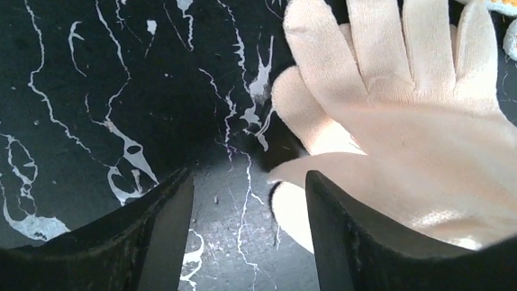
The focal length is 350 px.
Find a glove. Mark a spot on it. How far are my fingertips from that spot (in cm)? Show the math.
Where the fingertips would meet: at (248, 177), depth ~ 14.9 cm
Glove: at (393, 109), depth ~ 19.0 cm
Ahead = object depth - fingertip depth = 19.0 - 14.9 = 4.1 cm
Right of the fingertips ~ 7.8 cm
Down from the fingertips ~ -3.1 cm
Distance = sqrt(ahead**2 + right**2 + down**2) = sqrt(4.1**2 + 7.8**2 + (-3.1)**2) = 9.3 cm
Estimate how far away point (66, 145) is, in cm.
18.4
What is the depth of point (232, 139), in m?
0.200
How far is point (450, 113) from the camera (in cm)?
19.1
